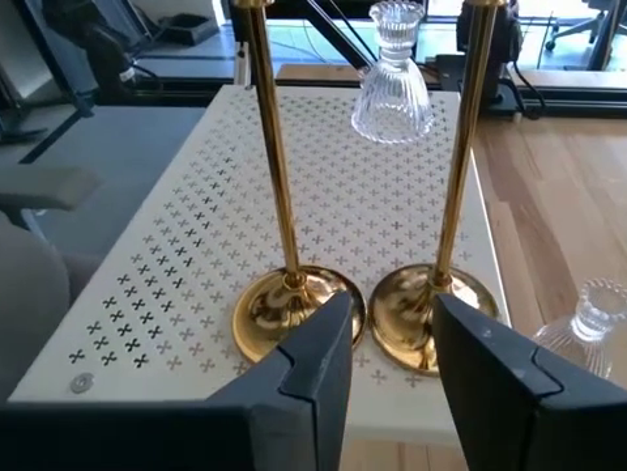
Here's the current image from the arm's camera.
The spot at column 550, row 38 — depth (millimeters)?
Looks like 3085 millimeters.
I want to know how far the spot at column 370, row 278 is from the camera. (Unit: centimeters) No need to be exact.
Its depth is about 24 centimeters.
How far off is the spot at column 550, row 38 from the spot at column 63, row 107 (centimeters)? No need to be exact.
That's roughly 339 centimeters.
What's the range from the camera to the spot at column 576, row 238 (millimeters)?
About 454 millimeters.
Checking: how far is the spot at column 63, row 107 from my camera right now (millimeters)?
The depth is 2624 millimeters.
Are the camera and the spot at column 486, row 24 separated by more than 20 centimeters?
no
